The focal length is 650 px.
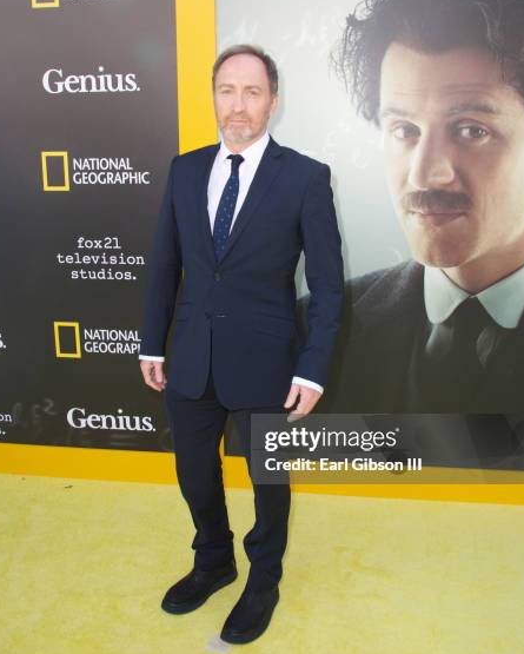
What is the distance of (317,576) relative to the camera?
2.29 m

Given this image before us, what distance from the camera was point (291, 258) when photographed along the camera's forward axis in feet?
6.21

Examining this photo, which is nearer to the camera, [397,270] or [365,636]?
[365,636]

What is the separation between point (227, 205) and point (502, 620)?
1.56m

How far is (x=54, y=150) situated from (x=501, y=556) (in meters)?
2.40

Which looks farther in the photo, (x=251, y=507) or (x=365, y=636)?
(x=251, y=507)

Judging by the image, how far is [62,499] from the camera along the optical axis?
2844 millimetres

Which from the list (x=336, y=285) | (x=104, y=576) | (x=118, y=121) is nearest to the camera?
(x=336, y=285)

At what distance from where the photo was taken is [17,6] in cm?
263

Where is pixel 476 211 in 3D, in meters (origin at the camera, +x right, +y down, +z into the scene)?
(0.83, -0.45, 2.52)

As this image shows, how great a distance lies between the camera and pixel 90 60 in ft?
8.65

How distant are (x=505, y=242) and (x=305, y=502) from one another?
4.48 ft

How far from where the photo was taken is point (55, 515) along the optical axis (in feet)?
8.86

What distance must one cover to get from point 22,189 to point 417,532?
7.14 ft

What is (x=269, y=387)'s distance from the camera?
1.88 metres

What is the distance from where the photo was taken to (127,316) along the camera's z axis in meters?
2.83

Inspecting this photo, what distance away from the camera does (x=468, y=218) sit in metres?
2.53

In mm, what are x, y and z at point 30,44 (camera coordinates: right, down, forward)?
(-952, -1159, 2659)

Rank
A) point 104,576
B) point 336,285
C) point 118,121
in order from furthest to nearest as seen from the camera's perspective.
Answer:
point 118,121, point 104,576, point 336,285

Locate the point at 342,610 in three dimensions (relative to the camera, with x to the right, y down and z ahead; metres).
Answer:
(0.26, 0.92, 2.11)

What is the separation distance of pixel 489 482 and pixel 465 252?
39.5 inches

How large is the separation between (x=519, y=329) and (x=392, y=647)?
53.3 inches

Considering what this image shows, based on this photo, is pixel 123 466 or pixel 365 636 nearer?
pixel 365 636
